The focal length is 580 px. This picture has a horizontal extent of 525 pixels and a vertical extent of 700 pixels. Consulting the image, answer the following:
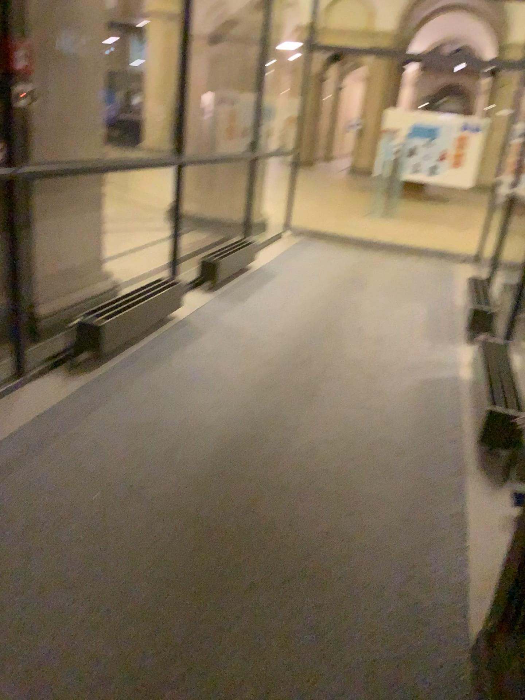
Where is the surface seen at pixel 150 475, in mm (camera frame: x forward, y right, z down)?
(2570, -492, 591)

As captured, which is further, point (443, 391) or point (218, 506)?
point (443, 391)

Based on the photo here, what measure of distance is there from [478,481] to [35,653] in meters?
2.06

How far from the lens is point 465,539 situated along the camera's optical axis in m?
2.40

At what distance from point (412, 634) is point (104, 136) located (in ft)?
12.3

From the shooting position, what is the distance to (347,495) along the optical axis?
2602 millimetres

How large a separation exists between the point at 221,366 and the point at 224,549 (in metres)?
1.71

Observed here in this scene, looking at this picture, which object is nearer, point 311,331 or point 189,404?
point 189,404

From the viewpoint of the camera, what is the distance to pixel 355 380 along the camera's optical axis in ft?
12.4

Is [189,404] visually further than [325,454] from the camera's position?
Yes

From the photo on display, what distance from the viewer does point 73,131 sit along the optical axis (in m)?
3.83

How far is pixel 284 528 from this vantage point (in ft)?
7.70

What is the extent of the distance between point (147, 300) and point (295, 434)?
63.3 inches

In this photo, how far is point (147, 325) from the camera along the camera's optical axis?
13.4 feet

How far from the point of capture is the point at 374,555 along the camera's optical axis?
2.26m

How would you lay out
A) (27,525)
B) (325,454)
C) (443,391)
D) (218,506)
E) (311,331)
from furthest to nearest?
(311,331), (443,391), (325,454), (218,506), (27,525)

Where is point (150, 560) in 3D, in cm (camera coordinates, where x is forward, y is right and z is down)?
(209, -40, 79)

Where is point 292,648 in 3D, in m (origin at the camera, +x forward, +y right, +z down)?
(1.81, 0.10, 0.95)

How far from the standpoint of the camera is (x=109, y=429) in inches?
114

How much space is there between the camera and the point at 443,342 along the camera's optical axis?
458 cm

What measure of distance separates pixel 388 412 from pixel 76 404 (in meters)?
1.76

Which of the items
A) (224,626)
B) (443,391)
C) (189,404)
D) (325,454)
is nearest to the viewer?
(224,626)

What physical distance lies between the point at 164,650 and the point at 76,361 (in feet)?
7.13
